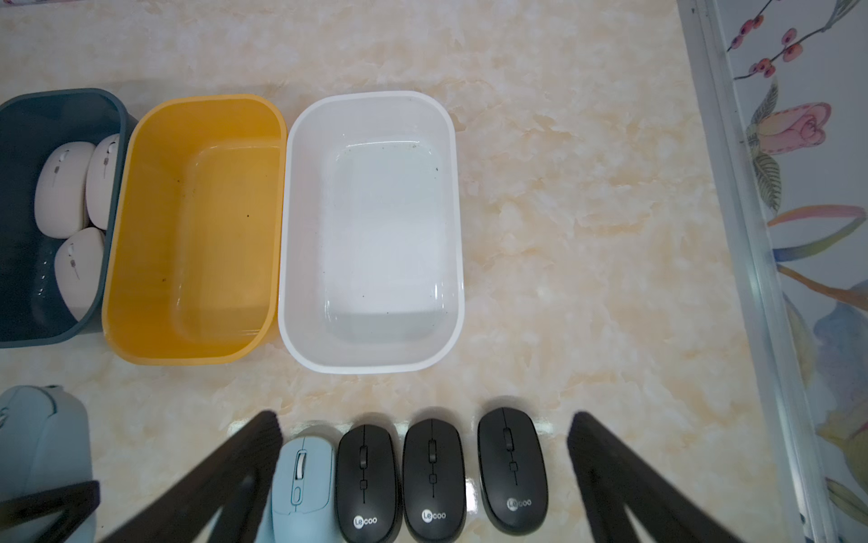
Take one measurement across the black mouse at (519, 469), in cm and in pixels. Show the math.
True span ~ 5.7 cm
Edge pixels: (480, 473), (544, 468)
Span in the image = sqrt((544 - 480)**2 + (473 - 468)**2) = 64 px
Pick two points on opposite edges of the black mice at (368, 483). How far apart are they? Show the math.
True span ~ 5.8 cm
Edge pixels: (335, 483), (398, 483)
Span in the image = 398 - 335 = 63 px
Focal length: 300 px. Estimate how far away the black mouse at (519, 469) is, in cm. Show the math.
Depth = focal length * true span / span in the image = 300 * 5.7 / 64 = 26.7 cm
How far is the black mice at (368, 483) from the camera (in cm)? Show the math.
Depth = focal length * true span / span in the image = 300 * 5.8 / 63 = 27.6 cm
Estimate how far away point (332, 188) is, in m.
0.349
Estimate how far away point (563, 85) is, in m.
0.361
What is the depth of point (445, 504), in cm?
26.3
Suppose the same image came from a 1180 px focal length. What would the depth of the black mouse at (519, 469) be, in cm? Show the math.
Depth = focal length * true span / span in the image = 1180 * 5.7 / 64 = 105.1 cm
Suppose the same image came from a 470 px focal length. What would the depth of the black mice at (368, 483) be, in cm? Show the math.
Depth = focal length * true span / span in the image = 470 * 5.8 / 63 = 43.3 cm
